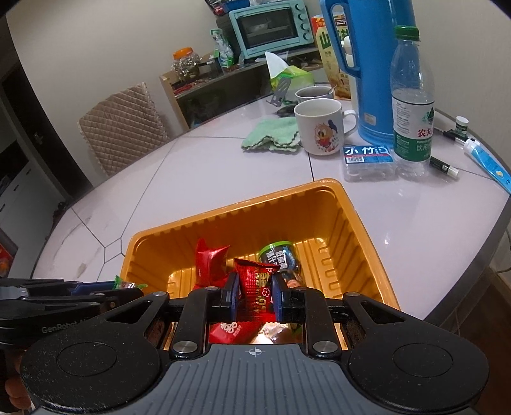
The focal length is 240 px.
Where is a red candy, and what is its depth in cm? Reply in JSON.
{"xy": [209, 262], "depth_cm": 26.1}
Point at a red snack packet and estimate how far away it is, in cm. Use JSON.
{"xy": [255, 287], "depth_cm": 13.6}
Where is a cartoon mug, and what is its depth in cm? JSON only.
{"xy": [321, 129], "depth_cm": 35.6}
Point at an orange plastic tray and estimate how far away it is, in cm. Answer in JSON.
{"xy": [351, 220], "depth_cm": 21.4}
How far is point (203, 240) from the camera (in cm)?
28.8
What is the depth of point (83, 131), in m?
0.958
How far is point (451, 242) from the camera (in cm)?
22.6
